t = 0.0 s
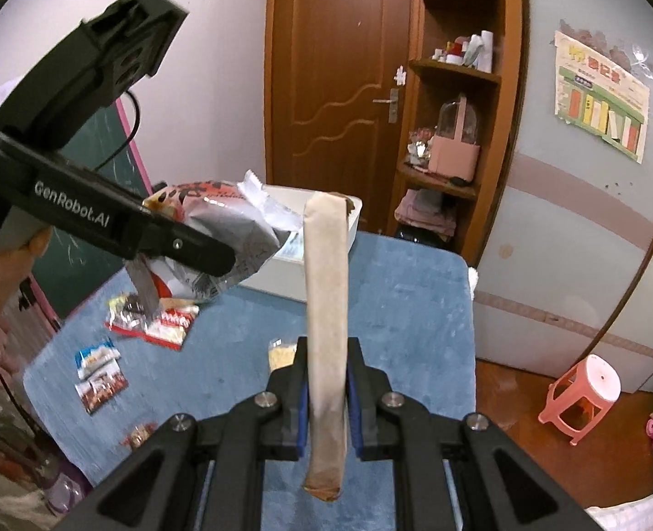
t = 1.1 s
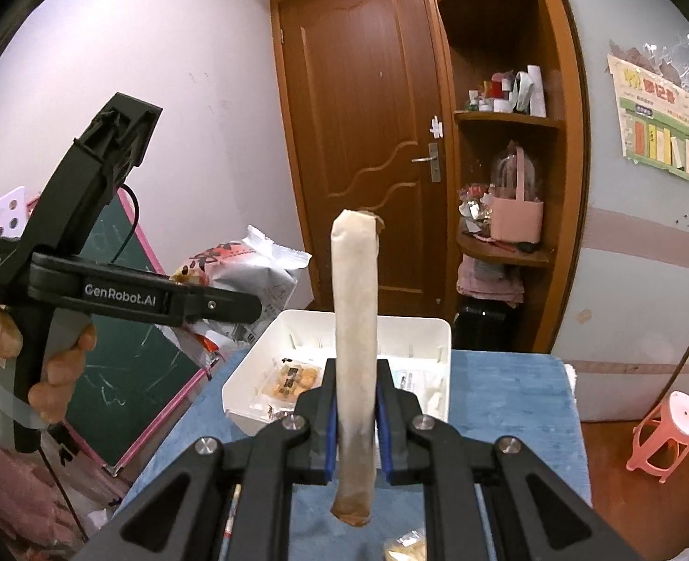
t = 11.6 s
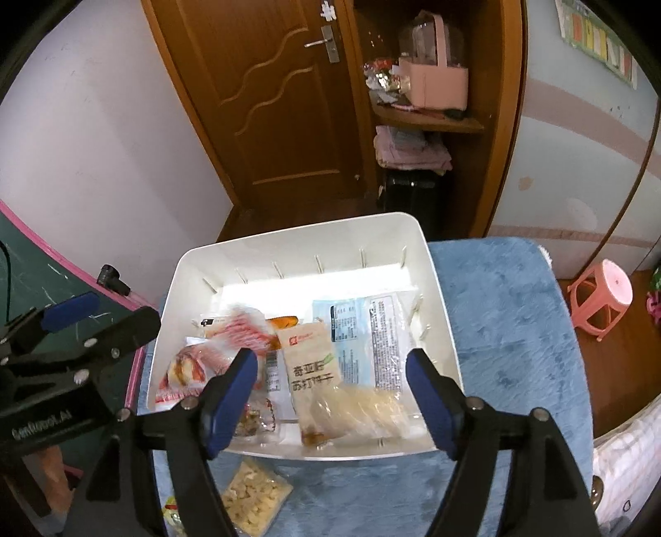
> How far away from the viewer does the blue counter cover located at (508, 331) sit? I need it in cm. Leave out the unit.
25.6
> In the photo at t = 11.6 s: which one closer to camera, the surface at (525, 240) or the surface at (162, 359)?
surface at (162, 359)
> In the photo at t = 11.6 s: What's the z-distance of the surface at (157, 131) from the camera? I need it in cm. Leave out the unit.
77.8
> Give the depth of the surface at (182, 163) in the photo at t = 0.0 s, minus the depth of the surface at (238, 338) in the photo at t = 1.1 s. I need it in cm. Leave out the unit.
94.2
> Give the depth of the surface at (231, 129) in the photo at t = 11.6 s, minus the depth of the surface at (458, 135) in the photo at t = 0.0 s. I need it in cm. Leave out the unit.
25.8
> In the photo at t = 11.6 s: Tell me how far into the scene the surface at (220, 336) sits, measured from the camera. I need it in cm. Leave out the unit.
25.4
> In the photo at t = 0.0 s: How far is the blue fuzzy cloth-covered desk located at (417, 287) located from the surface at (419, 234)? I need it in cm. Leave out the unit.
75.8
